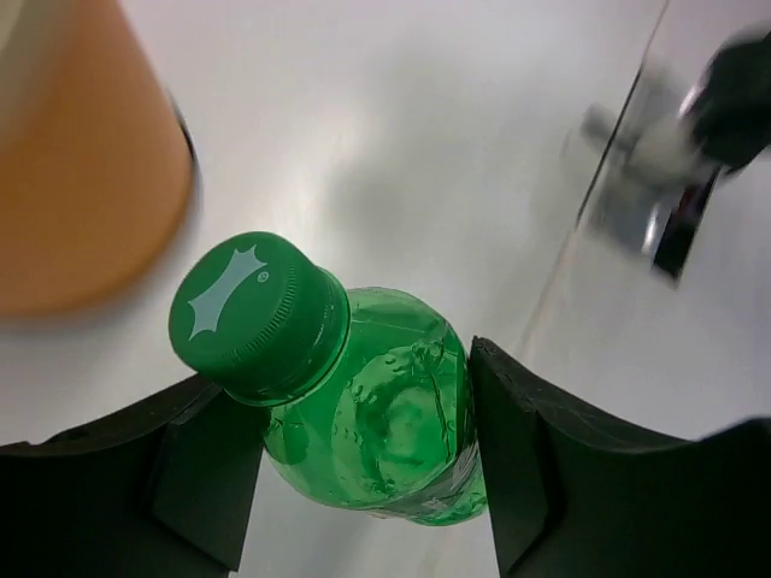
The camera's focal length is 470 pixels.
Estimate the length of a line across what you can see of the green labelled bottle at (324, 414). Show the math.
Real span ≈ 5.8 cm
Edge pixels: (293, 485), (380, 288)
Apparent span = √((380 - 293)² + (485 - 288)²) = 215 px
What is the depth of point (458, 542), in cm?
39.9
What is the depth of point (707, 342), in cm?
48.1
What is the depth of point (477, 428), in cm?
13.2
